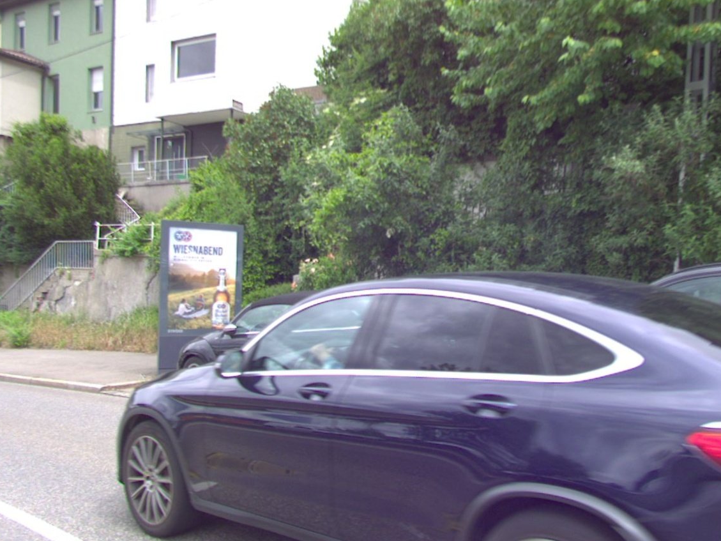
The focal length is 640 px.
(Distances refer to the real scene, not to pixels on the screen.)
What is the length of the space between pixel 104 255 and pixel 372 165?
505 inches

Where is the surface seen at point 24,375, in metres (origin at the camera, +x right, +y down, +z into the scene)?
(-6.17, 1.90, 12.13)

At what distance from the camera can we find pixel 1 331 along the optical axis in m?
19.8

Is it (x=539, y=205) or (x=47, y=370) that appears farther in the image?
(x=47, y=370)

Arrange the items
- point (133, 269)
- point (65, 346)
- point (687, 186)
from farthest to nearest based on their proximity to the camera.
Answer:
point (133, 269)
point (65, 346)
point (687, 186)

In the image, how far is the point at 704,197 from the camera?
24.5 ft

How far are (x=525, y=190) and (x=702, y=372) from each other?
6.78 m

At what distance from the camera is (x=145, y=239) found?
1887cm

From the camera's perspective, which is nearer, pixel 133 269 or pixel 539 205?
pixel 539 205

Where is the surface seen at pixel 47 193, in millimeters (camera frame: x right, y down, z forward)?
(-10231, -2451, 21806)

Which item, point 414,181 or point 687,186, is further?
point 414,181

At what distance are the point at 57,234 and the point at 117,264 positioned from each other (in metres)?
4.05

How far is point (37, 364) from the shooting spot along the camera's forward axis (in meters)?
13.8

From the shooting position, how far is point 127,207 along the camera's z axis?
2389 centimetres

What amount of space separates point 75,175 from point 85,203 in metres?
0.99

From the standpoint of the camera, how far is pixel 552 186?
10.8 m

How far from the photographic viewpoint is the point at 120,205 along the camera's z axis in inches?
1007

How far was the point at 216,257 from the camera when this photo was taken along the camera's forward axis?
451 inches

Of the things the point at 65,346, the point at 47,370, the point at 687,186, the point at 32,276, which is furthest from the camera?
the point at 32,276

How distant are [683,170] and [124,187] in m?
22.8

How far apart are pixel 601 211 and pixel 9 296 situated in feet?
74.9

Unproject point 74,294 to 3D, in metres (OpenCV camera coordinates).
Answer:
(-8.89, 0.75, 20.55)

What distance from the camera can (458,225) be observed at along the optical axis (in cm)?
943
